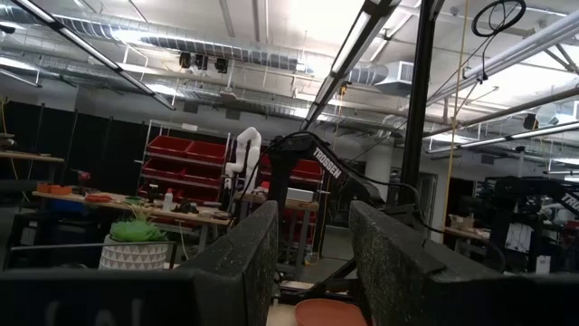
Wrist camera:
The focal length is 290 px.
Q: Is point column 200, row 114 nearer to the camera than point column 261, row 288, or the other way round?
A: point column 261, row 288
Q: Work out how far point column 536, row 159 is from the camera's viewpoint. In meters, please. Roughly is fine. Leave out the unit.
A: 4.8
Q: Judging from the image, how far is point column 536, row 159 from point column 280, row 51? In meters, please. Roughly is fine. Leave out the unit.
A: 4.6
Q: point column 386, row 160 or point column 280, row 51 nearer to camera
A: point column 280, row 51
